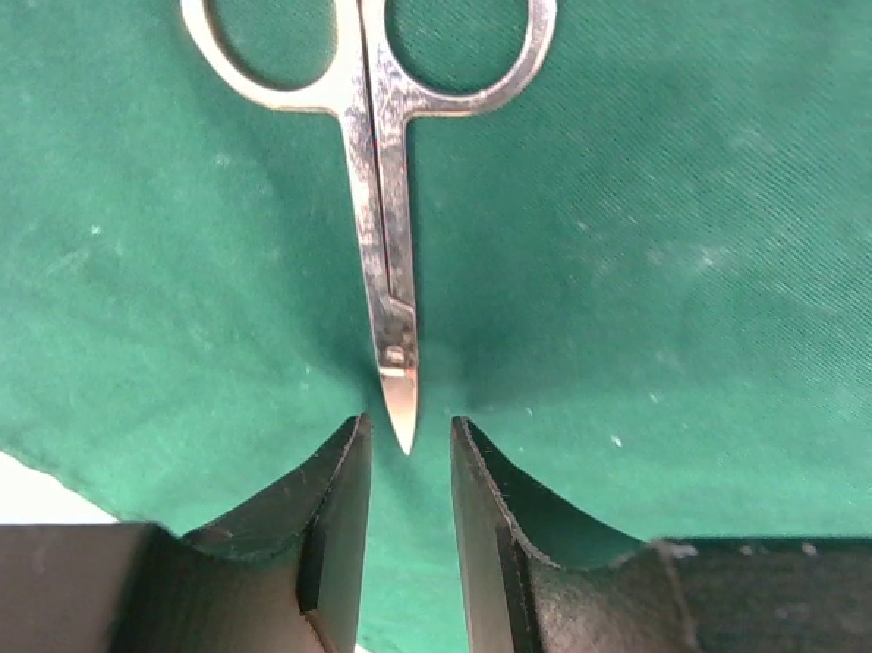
is it lined up with the cloth near (645, 234) within 0.03 m or not
Yes or no?
=> No
Please report the left/right offset of the scissors near (365, 88) from the gripper. In metres, please.
=> left 0.006
How much approach distance remains between the fingertips and the scissors near (365, 88) (metres)?
=> 0.008
